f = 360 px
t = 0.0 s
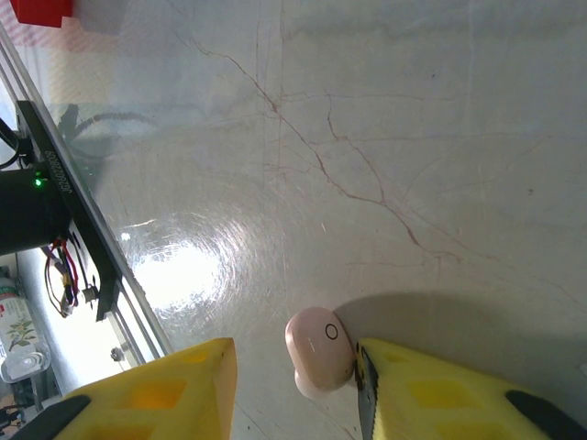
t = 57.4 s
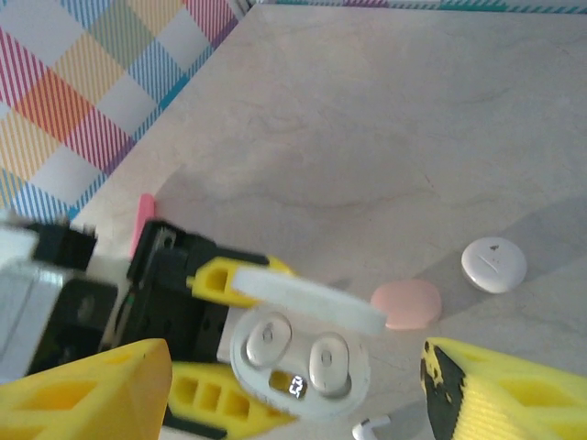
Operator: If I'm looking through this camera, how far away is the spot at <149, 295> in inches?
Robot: 6.8 inches.
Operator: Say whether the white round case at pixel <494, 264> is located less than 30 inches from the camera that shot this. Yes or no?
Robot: Yes.
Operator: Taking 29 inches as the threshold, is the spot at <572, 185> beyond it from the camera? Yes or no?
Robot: No.
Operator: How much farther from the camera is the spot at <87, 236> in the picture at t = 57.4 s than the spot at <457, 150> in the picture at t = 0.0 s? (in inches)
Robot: 2.8 inches.
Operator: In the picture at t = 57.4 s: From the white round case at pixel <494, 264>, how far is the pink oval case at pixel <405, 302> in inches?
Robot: 3.1 inches.
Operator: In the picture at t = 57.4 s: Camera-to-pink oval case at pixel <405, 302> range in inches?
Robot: 12.2 inches.
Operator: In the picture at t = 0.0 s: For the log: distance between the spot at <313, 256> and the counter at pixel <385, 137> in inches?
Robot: 1.5 inches.
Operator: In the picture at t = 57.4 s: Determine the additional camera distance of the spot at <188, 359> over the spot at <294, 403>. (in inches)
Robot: 2.3 inches.
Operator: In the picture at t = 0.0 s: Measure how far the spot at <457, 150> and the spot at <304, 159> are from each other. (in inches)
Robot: 1.5 inches.
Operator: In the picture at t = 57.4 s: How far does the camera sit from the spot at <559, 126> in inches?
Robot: 13.9 inches.
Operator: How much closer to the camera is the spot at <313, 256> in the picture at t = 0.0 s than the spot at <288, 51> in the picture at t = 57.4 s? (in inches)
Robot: 19.8 inches.
